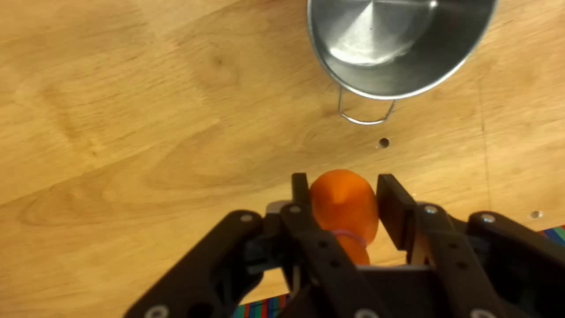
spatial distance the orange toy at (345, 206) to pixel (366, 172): 156mm
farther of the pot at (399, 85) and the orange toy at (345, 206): the pot
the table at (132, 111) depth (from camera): 265mm
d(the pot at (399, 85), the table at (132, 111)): 206mm
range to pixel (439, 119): 265mm
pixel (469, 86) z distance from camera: 251mm
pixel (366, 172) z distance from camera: 292mm
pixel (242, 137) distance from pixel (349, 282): 209mm
